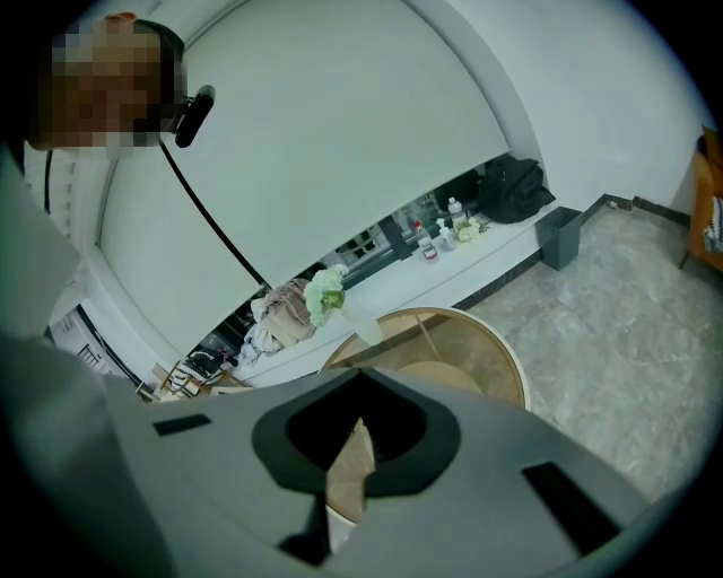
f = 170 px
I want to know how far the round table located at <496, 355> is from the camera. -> Depth: 32.7 cm.
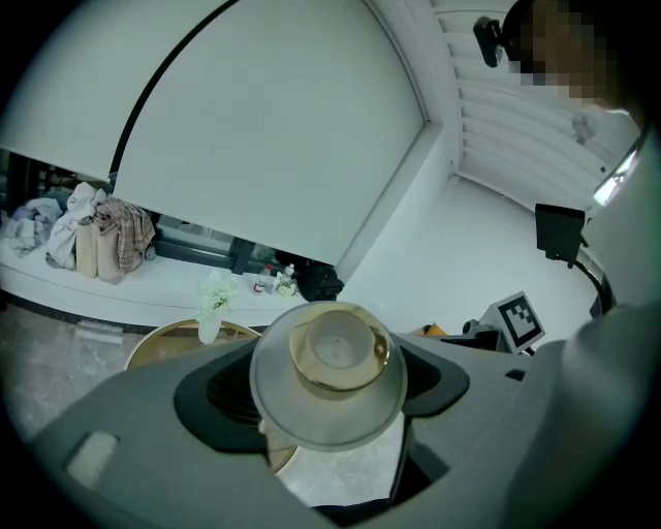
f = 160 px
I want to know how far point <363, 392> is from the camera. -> Depth: 7.2 cm.
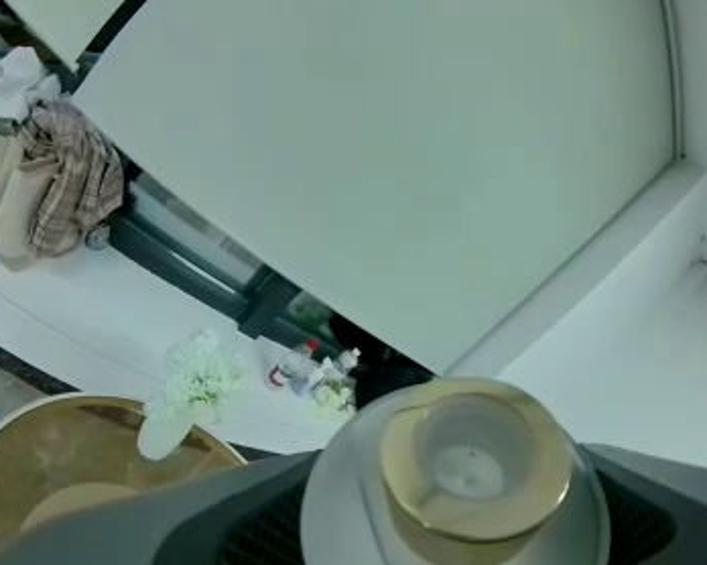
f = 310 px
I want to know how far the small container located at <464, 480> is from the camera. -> Depth: 6.1 cm.
